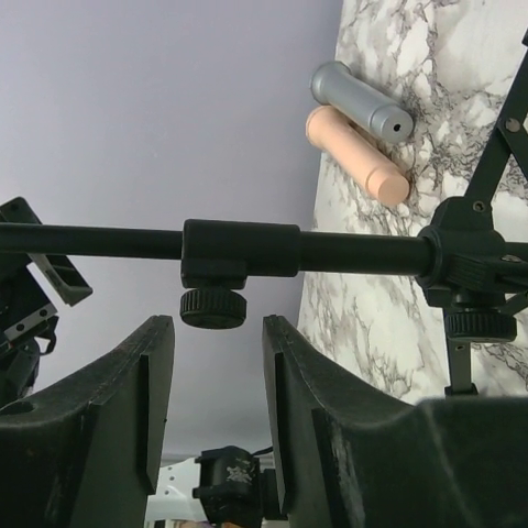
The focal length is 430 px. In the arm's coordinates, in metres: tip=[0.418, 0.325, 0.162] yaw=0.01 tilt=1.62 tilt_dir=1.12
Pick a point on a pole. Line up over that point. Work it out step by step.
Pole: pixel (79, 239)
Spot straight below the gripper: (218, 323)
Gap right in the image ≈ 0.021 m (as if seen from straight overhead; perspective puts the point's pixel left of the landing spot)
Gap up in the image ≈ 0.012 m
Image right, in the arm's axes = (cos(yaw), sin(yaw)) = (cos(0.01), sin(0.01)) = (1.000, 0.010)
Image up, in the arm's axes = (-sin(yaw), cos(yaw)) = (-0.010, 1.000)
Move = gap right * image right + gap up * image up = 0.021 * (1.000, 0.010) + 0.012 * (-0.010, 1.000) = (0.021, 0.012) m
Goal = tip + move = (0.418, 0.325) + (0.021, 0.012) = (0.439, 0.337) m
Distance to move = sqrt(0.021^2 + 0.012^2) = 0.024 m
Lined up before moving (within 0.02 m)? 0.024 >= 0.02, so no
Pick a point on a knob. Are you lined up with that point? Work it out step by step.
Knob: pixel (211, 307)
Spot straight below the gripper: (218, 323)
Gap right in the image ≈ 0.011 m
Gap up in the image ≈ -0.009 m (as if seen from straight overhead; perspective puts the point's pixel above the landing spot)
Image right, in the arm's axes = (cos(yaw), sin(yaw)) = (cos(0.01), sin(0.01)) = (1.000, 0.010)
Image up, in the arm's axes = (-sin(yaw), cos(yaw)) = (-0.010, 1.000)
Move = gap right * image right + gap up * image up = 0.011 * (1.000, 0.010) + (-0.009) * (-0.010, 1.000) = (0.011, -0.009) m
Goal = tip + move = (0.418, 0.325) + (0.011, -0.009) = (0.429, 0.316) m
Distance to move = sqrt(0.011^2 + (-0.009)^2) = 0.014 m
Lined up (within 0.02 m)? 0.014 < 0.02, so yes
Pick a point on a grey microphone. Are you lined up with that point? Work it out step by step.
Grey microphone: pixel (359, 100)
Spot straight below the gripper: (218, 323)
Gap right in the image ≈ 0.075 m
Gap up in the image ≈ 0.272 m
Image right, in the arm's axes = (cos(yaw), sin(yaw)) = (cos(0.01), sin(0.01)) = (1.000, 0.010)
Image up, in the arm's axes = (-sin(yaw), cos(yaw)) = (-0.010, 1.000)
Move = gap right * image right + gap up * image up = 0.075 * (1.000, 0.010) + 0.272 * (-0.010, 1.000) = (0.072, 0.273) m
Goal = tip + move = (0.418, 0.325) + (0.072, 0.273) = (0.490, 0.598) m
Distance to move = sqrt(0.072^2 + 0.273^2) = 0.282 m
Lined up (within 0.02 m)? 0.282 >= 0.02, so no
